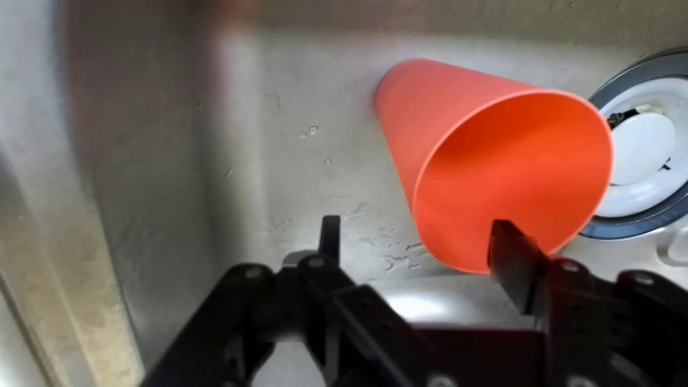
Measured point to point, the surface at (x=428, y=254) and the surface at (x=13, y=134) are 13 inches apart.
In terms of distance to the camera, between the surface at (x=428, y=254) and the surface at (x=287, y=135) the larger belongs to the surface at (x=428, y=254).
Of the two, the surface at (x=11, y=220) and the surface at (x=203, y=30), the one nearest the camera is the surface at (x=11, y=220).
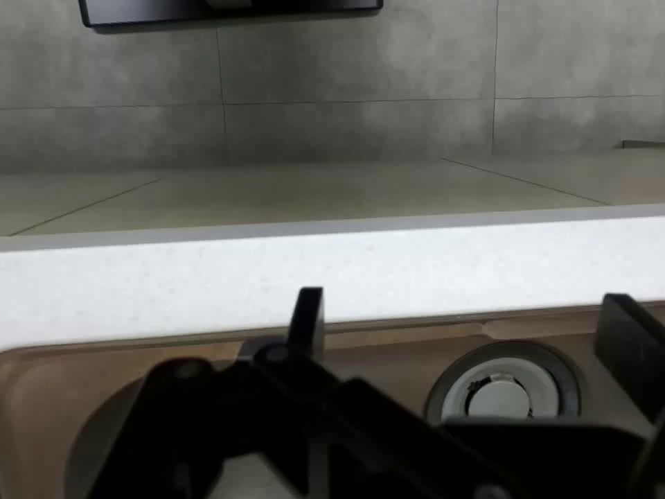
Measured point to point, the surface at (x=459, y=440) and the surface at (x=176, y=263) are 9 inches apart.
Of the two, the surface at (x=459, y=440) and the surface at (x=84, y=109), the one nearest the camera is the surface at (x=459, y=440).
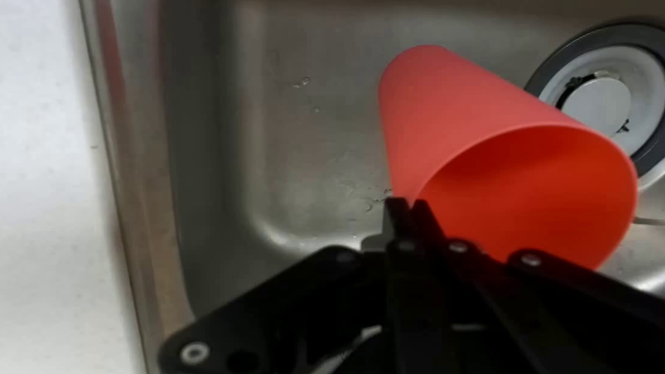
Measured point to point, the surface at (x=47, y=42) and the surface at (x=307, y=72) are 9 inches apart.
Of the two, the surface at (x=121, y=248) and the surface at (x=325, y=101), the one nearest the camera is the surface at (x=121, y=248).
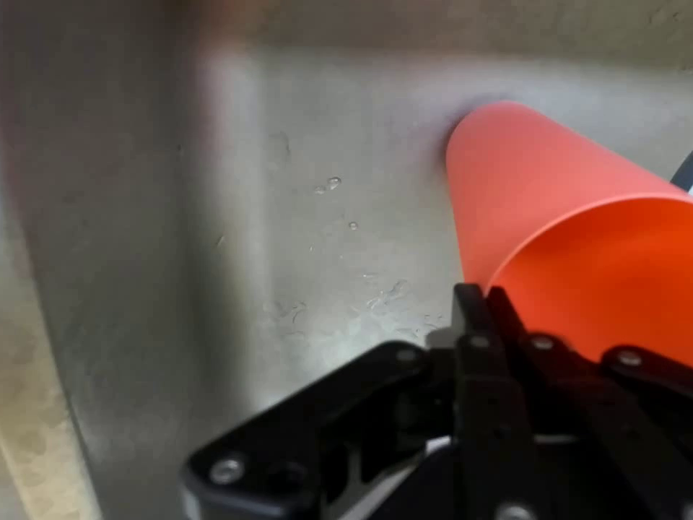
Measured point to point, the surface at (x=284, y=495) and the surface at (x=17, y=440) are 4 inches apart.
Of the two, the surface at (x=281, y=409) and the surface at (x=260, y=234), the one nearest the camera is the surface at (x=281, y=409).
